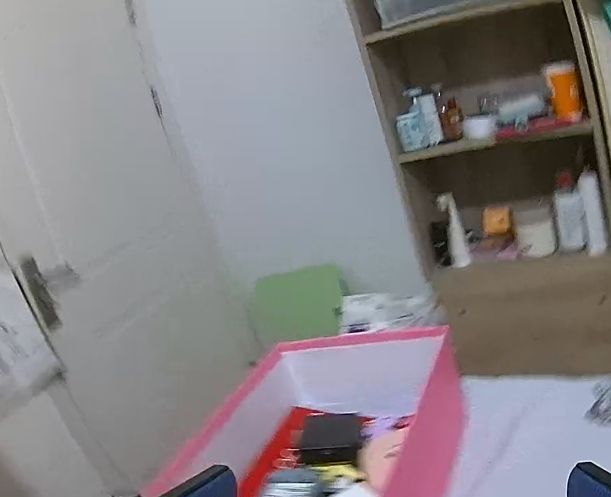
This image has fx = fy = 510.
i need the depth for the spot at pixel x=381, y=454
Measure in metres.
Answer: 0.44 meters
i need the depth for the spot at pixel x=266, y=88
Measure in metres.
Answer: 1.66 meters
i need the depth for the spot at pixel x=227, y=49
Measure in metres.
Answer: 1.66 meters
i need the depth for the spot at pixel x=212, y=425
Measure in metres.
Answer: 0.47 meters
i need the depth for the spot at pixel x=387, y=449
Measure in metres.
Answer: 0.45 meters
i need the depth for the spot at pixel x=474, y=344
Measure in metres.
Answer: 1.24 meters
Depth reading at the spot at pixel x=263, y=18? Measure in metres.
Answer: 1.58 meters
